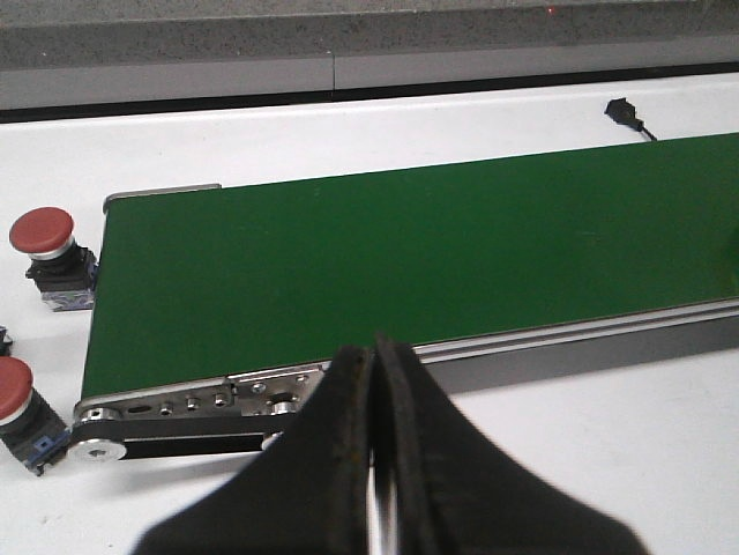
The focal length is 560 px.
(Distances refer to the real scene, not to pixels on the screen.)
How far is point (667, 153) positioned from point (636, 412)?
0.200 metres

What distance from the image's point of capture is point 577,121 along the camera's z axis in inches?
22.66

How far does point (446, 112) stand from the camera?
1.892 feet

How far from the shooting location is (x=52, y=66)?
20.03 inches

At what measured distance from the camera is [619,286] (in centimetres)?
36.0

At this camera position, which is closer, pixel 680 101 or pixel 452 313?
pixel 452 313

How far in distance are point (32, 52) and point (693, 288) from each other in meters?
0.550

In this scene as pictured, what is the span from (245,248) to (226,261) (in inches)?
0.62

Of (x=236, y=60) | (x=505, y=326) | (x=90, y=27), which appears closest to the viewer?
(x=505, y=326)

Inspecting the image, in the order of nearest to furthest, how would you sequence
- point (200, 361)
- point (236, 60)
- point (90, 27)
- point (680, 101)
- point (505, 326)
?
1. point (200, 361)
2. point (505, 326)
3. point (90, 27)
4. point (236, 60)
5. point (680, 101)

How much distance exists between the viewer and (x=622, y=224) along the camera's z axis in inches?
15.50

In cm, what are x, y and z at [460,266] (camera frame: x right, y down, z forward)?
(5.8, 0.9, 36.6)

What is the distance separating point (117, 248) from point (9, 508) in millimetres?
161

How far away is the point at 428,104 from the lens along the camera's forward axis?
585 millimetres

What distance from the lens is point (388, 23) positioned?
1.706ft

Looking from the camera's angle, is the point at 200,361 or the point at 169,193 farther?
the point at 169,193

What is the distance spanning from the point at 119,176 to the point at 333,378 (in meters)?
0.462

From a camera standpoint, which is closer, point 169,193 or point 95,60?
point 169,193

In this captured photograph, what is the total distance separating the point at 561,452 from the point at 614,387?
6.5 cm

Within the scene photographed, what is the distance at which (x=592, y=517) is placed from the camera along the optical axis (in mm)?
62

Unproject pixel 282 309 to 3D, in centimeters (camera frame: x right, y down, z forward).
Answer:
(-5.3, 3.4, 34.1)

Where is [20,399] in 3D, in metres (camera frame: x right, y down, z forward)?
(-0.181, 0.076, 0.295)

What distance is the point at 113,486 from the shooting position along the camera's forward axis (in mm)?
338
